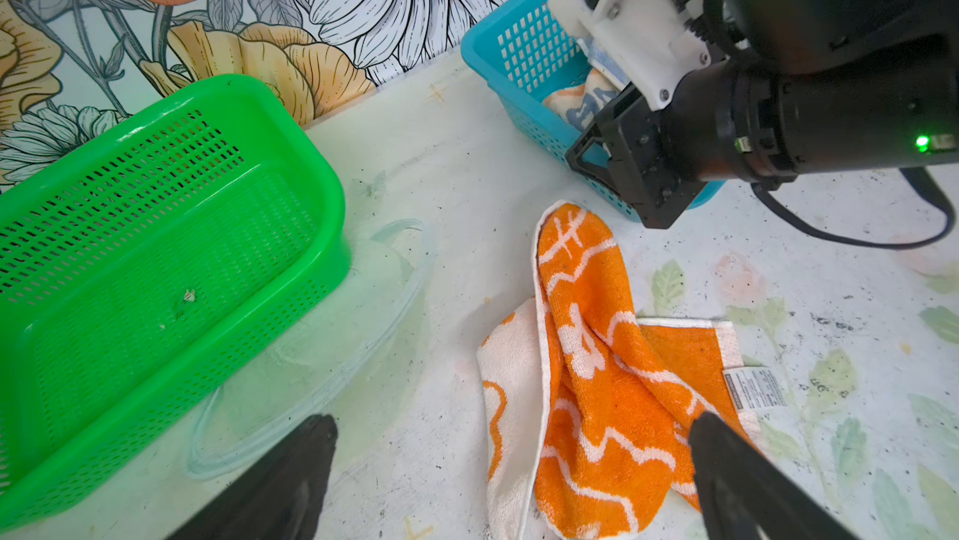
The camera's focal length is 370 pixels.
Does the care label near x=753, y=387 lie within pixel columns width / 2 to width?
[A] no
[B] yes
B
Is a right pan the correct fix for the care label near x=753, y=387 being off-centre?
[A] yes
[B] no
A
